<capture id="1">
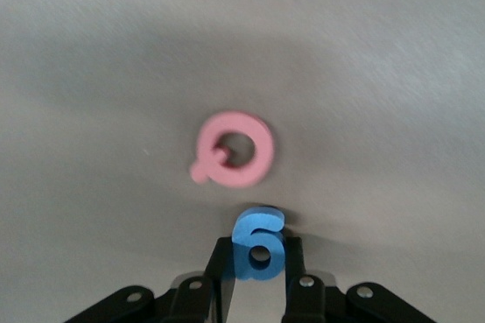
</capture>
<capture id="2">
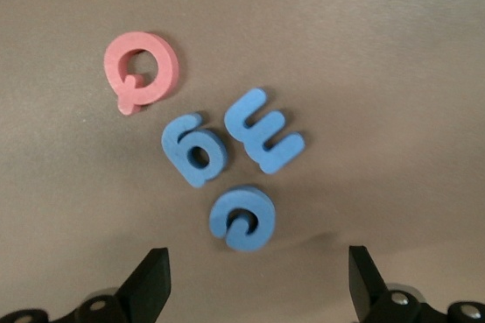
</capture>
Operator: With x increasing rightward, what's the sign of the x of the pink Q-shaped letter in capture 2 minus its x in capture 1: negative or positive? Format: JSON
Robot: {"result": "negative"}
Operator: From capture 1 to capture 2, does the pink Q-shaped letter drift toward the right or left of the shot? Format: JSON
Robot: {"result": "left"}
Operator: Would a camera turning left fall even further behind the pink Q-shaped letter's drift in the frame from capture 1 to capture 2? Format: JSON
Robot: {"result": "no"}
